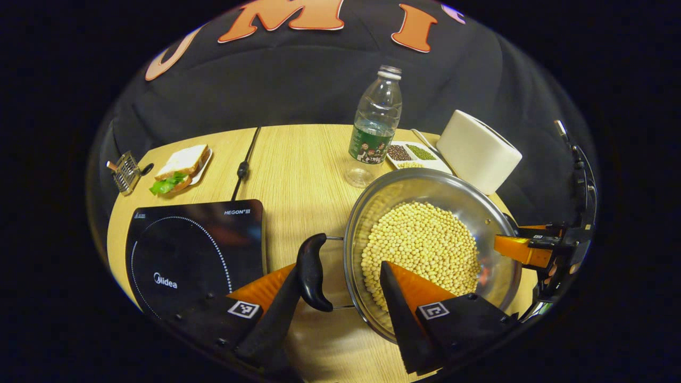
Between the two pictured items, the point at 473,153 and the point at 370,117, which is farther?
the point at 473,153

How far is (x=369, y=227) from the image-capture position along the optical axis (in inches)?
7.87

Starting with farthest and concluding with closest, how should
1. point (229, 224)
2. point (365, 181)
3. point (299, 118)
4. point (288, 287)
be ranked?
point (299, 118), point (365, 181), point (229, 224), point (288, 287)

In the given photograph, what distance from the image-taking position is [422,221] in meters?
0.220

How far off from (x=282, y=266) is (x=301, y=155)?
0.768ft

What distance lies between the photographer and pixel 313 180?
0.900ft

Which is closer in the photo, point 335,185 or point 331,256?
point 331,256

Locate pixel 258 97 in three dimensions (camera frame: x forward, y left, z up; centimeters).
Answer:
(34.6, 22.2, 29.3)

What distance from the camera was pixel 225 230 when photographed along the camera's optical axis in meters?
0.139

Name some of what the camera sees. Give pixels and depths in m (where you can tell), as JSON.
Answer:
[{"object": "plate", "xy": [200, 172], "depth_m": 0.228}, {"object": "small metal rack", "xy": [126, 171]}, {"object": "black induction cooktop", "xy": [197, 250]}, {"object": "clear bottle", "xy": [375, 127]}, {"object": "steel pot", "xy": [479, 213], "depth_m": 0.196}]

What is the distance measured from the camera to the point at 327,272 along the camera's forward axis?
0.587 feet

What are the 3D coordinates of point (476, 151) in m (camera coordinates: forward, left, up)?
(0.266, -0.296, 0.101)

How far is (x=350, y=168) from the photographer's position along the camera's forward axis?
0.848 feet

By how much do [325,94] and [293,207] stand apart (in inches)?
14.22

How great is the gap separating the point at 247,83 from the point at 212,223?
41.0cm

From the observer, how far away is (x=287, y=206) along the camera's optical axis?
232 mm

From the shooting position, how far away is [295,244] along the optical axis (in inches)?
7.59

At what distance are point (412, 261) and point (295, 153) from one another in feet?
0.956
